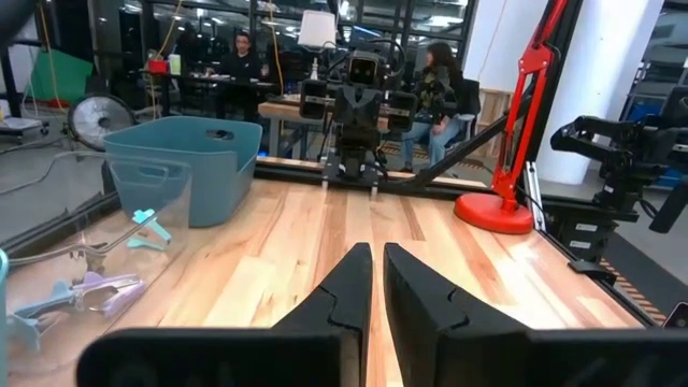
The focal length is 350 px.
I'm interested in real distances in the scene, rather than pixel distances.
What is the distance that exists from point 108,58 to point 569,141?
563.8 cm

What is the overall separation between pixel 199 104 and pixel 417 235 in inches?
178.98

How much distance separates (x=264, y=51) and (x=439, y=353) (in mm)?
4568

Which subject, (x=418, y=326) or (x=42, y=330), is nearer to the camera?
(x=418, y=326)

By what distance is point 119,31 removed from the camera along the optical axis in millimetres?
4574

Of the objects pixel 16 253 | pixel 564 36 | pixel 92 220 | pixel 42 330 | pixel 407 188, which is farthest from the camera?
pixel 407 188

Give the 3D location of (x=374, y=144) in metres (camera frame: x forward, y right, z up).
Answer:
(0.734, 0.060, 0.110)

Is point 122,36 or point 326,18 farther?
point 122,36

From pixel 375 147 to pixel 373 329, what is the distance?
1.495 feet

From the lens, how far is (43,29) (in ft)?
13.841

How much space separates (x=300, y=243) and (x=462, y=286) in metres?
0.230

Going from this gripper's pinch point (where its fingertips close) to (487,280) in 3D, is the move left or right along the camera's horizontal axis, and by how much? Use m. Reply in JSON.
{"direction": "right", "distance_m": 0.182}

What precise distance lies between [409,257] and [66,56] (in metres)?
5.972

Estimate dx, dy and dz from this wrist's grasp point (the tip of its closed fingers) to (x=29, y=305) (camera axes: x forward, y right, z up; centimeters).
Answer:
(18.6, -28.1, -7.4)

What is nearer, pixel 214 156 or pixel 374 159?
pixel 214 156

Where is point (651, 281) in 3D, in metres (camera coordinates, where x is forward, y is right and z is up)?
(2.334, 2.074, -0.572)

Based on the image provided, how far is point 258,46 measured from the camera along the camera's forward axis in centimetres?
415.1

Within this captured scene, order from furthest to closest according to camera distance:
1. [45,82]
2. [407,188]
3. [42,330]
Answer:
1. [45,82]
2. [407,188]
3. [42,330]

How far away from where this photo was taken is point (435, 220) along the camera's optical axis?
64.8cm

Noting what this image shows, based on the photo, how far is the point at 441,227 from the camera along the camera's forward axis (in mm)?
624

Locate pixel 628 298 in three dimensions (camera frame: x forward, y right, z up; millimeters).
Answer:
(464, 380, -137)

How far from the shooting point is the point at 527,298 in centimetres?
44.0

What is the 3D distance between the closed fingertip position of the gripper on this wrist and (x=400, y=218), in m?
0.539

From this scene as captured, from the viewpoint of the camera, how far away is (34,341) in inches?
11.07

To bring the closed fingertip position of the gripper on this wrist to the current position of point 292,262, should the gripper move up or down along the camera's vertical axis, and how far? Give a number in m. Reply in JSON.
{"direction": "down", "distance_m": 0.067}

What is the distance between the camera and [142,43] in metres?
4.530

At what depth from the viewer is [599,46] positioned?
3708 millimetres
